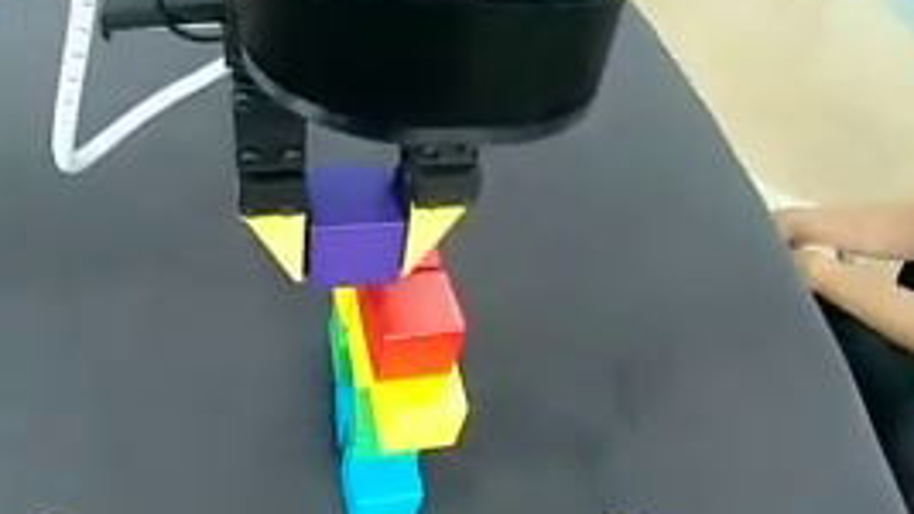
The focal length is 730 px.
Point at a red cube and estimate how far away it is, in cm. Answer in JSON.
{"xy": [415, 323], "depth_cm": 25.7}
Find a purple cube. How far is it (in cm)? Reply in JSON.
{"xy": [354, 193], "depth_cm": 24.5}
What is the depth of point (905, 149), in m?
1.970
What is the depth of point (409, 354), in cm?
26.2
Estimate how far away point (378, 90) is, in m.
0.105
